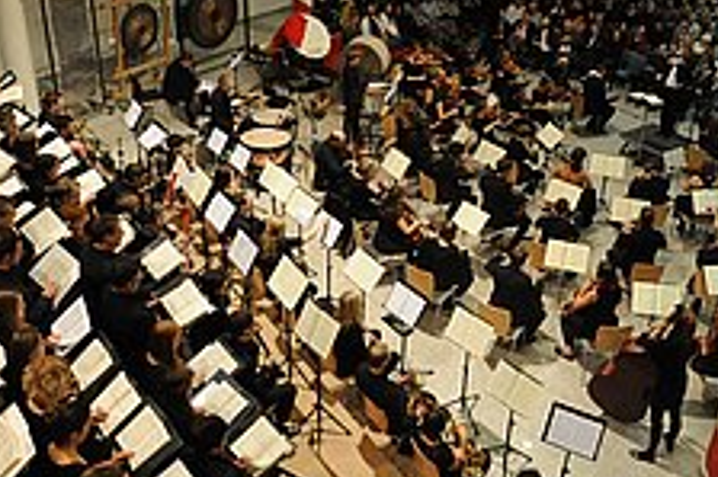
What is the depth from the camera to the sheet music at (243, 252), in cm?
726.2
